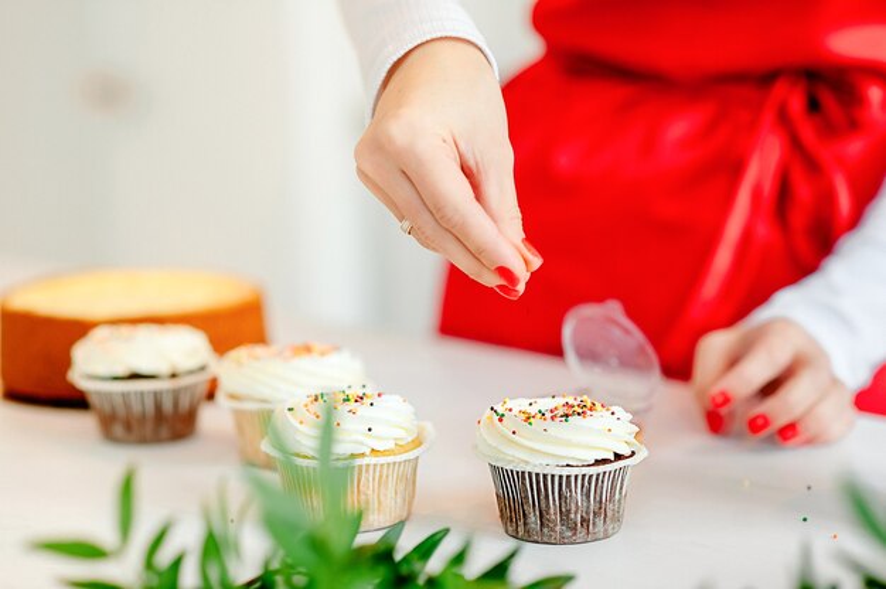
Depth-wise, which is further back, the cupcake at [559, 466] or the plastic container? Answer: plastic container
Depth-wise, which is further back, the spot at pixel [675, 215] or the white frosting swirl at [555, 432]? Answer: spot at pixel [675, 215]
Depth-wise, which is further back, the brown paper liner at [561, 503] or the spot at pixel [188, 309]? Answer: spot at pixel [188, 309]
